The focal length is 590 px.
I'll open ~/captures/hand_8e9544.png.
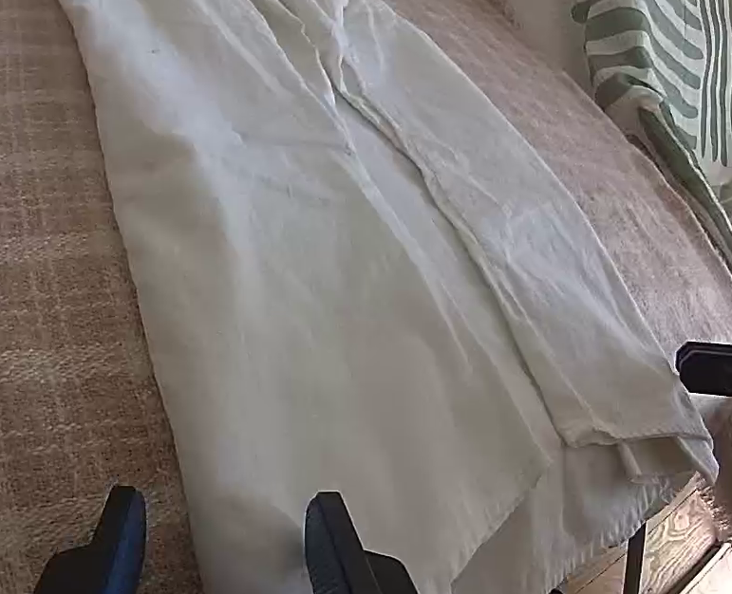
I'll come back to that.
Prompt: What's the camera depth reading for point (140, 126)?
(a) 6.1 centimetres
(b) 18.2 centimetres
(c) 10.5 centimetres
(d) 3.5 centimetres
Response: (b) 18.2 centimetres

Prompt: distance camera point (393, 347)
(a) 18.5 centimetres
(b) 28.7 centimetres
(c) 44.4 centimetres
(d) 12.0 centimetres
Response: (a) 18.5 centimetres

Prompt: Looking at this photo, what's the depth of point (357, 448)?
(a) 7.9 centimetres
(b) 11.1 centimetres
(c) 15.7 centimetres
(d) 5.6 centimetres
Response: (c) 15.7 centimetres

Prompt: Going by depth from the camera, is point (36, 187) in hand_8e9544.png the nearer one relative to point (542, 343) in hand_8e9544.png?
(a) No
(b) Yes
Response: (b) Yes

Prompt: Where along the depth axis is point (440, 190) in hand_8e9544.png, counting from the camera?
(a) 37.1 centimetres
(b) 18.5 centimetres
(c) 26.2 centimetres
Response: (c) 26.2 centimetres

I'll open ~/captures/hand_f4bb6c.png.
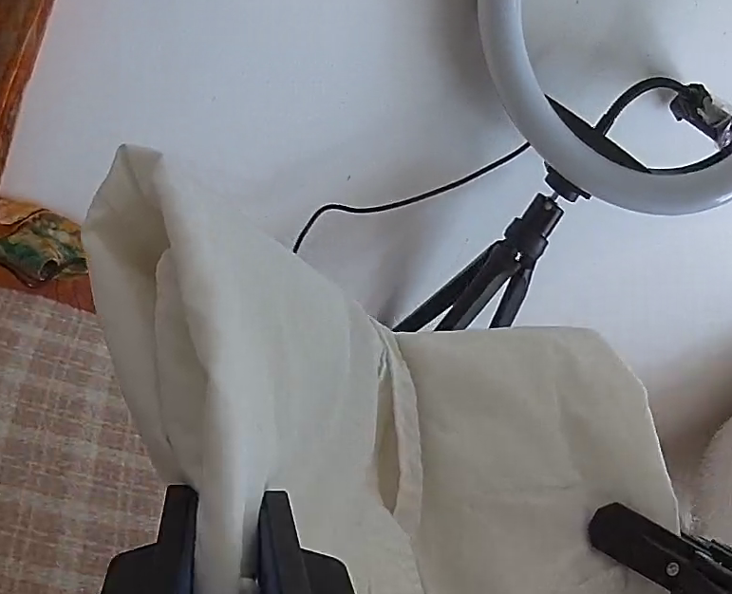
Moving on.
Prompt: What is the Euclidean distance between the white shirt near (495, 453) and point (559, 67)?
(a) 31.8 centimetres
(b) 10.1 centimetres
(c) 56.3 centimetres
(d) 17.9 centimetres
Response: (a) 31.8 centimetres

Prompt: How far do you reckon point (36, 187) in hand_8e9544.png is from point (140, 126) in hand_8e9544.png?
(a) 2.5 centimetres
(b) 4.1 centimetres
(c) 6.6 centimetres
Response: (b) 4.1 centimetres

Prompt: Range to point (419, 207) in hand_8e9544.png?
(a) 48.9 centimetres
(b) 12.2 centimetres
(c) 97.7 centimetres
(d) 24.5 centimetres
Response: (d) 24.5 centimetres

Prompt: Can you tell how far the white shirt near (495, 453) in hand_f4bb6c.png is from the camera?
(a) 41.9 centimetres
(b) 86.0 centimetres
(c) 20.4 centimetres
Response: (c) 20.4 centimetres

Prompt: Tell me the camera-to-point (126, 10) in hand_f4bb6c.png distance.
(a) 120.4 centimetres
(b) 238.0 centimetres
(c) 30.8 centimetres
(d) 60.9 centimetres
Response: (c) 30.8 centimetres

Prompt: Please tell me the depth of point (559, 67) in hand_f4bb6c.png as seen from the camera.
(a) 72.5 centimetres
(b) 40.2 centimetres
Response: (b) 40.2 centimetres

